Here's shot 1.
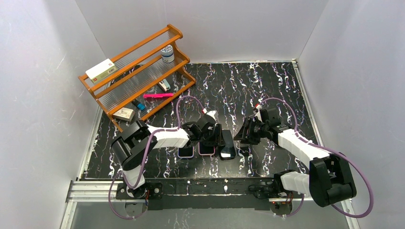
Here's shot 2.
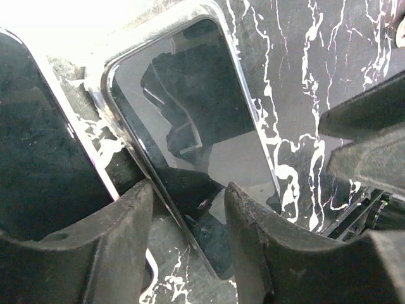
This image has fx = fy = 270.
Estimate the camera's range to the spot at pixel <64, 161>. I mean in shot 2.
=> 10.9 centimeters
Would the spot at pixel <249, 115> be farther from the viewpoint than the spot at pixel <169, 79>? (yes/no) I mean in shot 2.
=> Yes
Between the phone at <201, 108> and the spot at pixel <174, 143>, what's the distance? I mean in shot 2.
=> 2.3 centimeters
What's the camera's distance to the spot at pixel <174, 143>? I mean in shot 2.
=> 13.7 centimeters
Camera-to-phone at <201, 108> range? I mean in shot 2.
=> 14.2 centimeters
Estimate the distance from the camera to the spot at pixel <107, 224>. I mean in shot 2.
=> 8.5 centimeters
